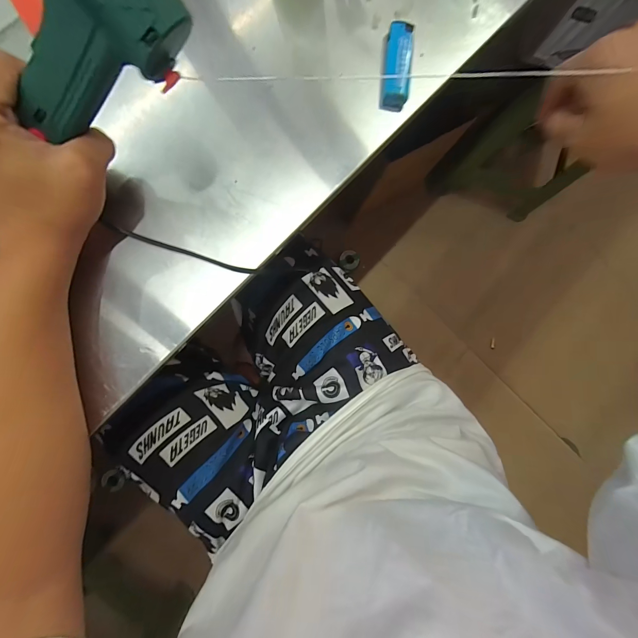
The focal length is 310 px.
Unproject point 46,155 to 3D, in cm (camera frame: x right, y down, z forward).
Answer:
(-17.5, -10.4, 19.9)

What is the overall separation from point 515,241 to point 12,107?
4.365 ft

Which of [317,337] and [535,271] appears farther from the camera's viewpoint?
[535,271]

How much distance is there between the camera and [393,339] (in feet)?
1.444

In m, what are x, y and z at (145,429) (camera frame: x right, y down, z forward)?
(-0.198, 0.125, 0.355)

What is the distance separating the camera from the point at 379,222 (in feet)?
3.360

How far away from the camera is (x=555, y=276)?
1.204 meters

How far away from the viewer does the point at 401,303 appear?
114.2cm

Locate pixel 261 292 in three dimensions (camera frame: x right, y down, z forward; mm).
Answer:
(-80, -37, 431)

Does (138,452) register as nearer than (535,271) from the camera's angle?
Yes

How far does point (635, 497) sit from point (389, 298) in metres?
0.953

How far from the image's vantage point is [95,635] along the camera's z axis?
2.736 feet

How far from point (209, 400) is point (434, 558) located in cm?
29.2

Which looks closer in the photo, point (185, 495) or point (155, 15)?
point (155, 15)

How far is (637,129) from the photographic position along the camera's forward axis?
0.642ft

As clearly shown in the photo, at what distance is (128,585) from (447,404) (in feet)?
3.587

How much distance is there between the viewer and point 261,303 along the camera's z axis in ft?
1.417

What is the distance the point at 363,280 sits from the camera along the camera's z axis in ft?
3.543

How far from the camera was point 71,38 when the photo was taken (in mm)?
173

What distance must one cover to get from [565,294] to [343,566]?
1.251m

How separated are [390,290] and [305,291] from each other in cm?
77.4

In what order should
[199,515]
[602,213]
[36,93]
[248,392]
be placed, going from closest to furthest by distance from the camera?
[36,93] → [199,515] → [248,392] → [602,213]

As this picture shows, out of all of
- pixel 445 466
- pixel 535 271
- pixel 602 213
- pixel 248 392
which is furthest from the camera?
pixel 535 271
